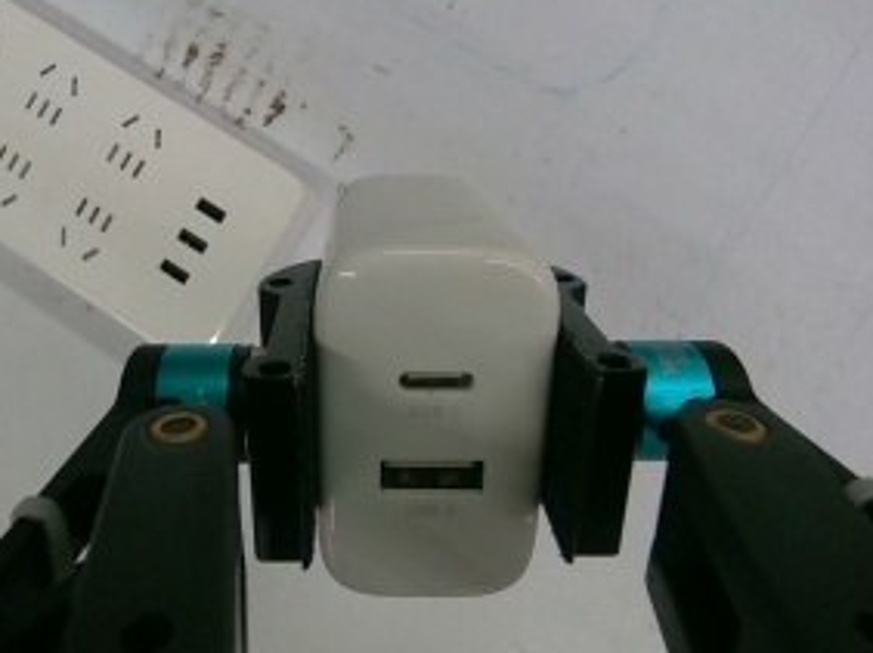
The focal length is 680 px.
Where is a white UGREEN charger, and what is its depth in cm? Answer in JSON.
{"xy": [434, 298], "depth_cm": 8.3}
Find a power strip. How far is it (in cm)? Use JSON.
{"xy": [122, 193], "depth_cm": 26.8}
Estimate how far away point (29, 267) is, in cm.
30.3
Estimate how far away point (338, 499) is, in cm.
9.1
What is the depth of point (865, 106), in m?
0.259
